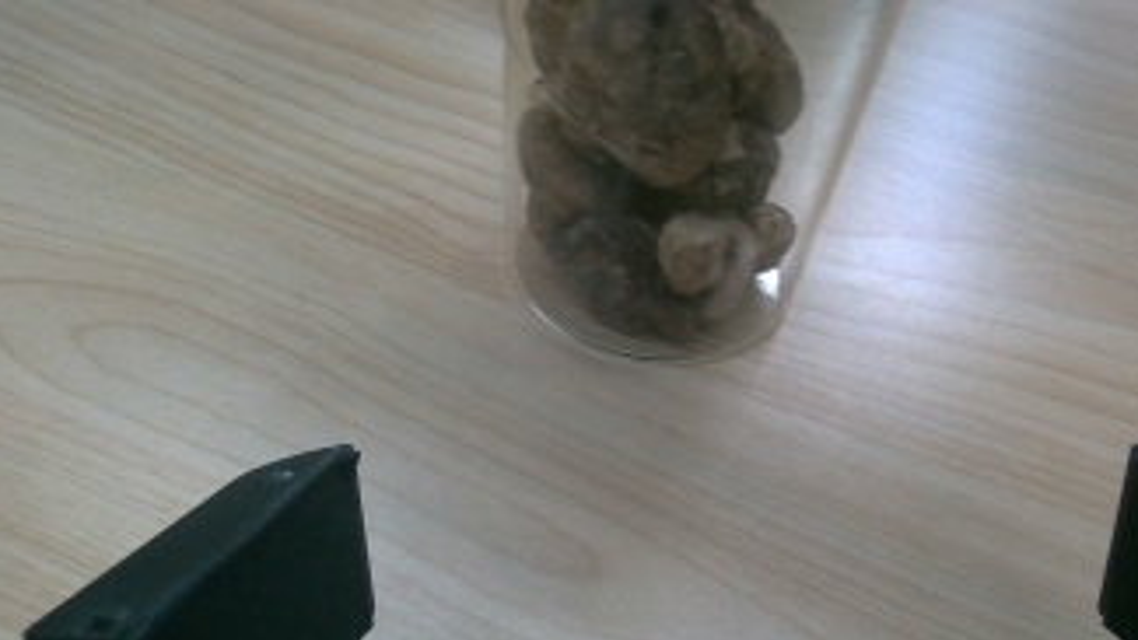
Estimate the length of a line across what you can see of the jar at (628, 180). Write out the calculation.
Physical size ≈ 6.0 cm
Edges: (509, 180), (835, 180)
Size in pixels = 835 - 509 = 326 px
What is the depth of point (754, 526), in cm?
13.3
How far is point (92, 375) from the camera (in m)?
0.131
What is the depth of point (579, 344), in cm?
15.3
